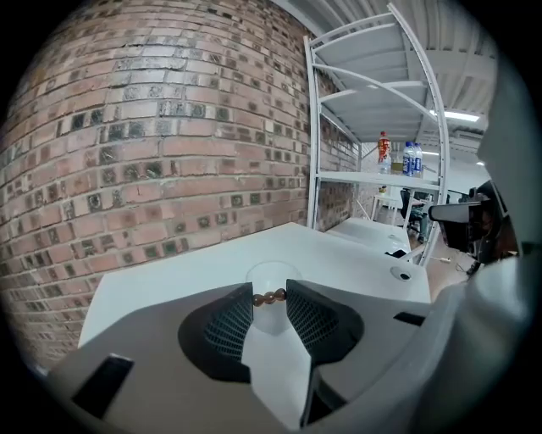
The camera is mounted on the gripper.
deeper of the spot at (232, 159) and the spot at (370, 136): The spot at (370, 136).
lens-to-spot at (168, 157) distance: 28.8 centimeters.
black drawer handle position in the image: Can't see any black drawer handle.
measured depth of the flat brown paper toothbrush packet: No flat brown paper toothbrush packet in this image.
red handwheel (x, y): Not visible.
